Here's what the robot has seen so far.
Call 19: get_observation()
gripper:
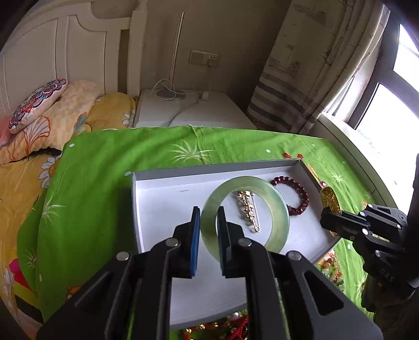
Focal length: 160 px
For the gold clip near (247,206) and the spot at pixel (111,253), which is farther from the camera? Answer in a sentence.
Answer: Seen from the camera, of the gold clip near (247,206) and the spot at pixel (111,253) the further one is the gold clip near (247,206).
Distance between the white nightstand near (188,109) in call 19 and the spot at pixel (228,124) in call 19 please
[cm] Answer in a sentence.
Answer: As the crow flies, the white nightstand near (188,109) in call 19 to the spot at pixel (228,124) in call 19 is 19 cm.
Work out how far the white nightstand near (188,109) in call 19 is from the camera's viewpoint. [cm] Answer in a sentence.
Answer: The camera's distance to the white nightstand near (188,109) in call 19 comes out to 67 cm.
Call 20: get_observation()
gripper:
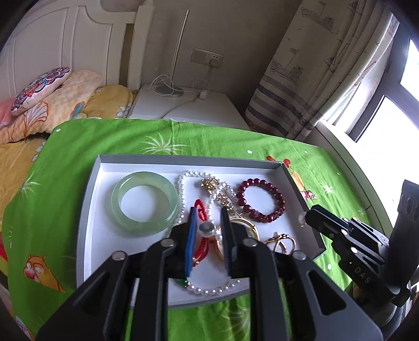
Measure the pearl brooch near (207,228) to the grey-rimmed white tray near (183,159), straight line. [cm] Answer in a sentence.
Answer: A string stretched from the pearl brooch near (207,228) to the grey-rimmed white tray near (183,159) would measure 11 cm.
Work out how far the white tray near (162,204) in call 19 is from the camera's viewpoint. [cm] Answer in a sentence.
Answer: The distance between the lens and the white tray near (162,204) in call 19 is 19 cm.
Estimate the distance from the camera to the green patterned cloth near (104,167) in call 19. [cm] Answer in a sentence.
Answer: The green patterned cloth near (104,167) in call 19 appears at a camera distance of 21 cm.
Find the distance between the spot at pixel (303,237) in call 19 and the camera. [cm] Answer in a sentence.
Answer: The spot at pixel (303,237) in call 19 has a depth from the camera of 20 cm.
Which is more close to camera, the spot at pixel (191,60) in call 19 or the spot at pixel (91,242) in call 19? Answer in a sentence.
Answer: Comparing the spot at pixel (191,60) in call 19 with the spot at pixel (91,242) in call 19, the nearer to the camera is the spot at pixel (91,242) in call 19.
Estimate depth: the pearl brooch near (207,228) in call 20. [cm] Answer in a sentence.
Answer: Relative to the camera, the pearl brooch near (207,228) in call 20 sits at a depth of 12 cm.
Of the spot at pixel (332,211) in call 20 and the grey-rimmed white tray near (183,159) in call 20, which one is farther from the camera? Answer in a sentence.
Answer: Comparing the grey-rimmed white tray near (183,159) in call 20 with the spot at pixel (332,211) in call 20, the object at greater depth is the spot at pixel (332,211) in call 20.
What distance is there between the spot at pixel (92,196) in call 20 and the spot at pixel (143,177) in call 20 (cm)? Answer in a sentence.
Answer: Measured in 3D, the distance from the spot at pixel (92,196) in call 20 to the spot at pixel (143,177) in call 20 is 7 cm.
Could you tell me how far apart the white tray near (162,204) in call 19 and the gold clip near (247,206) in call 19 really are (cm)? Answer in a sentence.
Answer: As the crow flies, the white tray near (162,204) in call 19 to the gold clip near (247,206) in call 19 is 11 cm.
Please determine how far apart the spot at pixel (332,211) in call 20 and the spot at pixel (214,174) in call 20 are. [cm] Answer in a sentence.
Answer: The Euclidean distance from the spot at pixel (332,211) in call 20 to the spot at pixel (214,174) in call 20 measures 27 cm.
